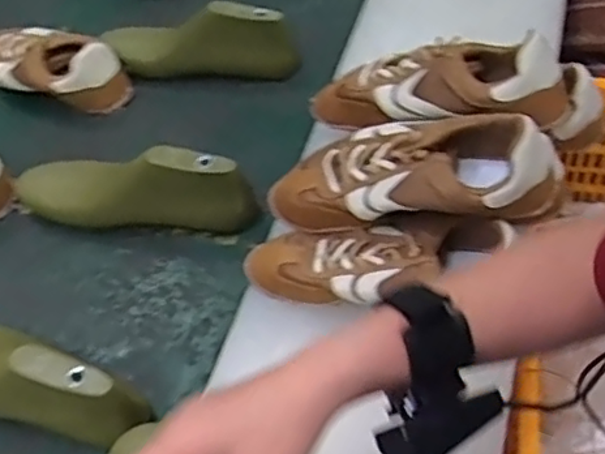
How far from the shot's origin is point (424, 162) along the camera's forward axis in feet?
1.921

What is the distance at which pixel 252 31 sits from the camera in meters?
0.894

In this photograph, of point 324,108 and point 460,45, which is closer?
point 460,45

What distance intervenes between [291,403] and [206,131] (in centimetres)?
63.5

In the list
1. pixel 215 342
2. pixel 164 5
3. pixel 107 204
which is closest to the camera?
pixel 215 342

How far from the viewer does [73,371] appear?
23.37 inches

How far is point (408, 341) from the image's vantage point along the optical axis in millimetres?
368

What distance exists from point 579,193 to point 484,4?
1.125 feet

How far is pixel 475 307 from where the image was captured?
394 mm

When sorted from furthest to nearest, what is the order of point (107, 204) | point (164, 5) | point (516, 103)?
point (164, 5)
point (107, 204)
point (516, 103)

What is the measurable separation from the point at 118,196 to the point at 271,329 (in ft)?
0.725

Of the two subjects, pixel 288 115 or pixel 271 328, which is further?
pixel 288 115

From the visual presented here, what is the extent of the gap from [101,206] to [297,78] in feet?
0.987

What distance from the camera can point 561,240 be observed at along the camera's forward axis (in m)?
0.401

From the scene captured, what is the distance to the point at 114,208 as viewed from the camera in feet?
2.497

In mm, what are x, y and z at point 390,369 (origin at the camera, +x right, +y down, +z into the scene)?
(44, 71, 360)

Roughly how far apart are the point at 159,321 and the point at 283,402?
389 millimetres

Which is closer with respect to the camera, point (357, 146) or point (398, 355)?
point (398, 355)

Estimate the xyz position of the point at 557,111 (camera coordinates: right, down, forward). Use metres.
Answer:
(0.237, -0.107, 0.668)

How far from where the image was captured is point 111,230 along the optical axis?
0.783 m

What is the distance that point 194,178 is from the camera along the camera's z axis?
731mm

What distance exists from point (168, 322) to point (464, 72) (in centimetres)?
36.3

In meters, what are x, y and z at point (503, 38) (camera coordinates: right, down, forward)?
(0.300, -0.281, 1.077)
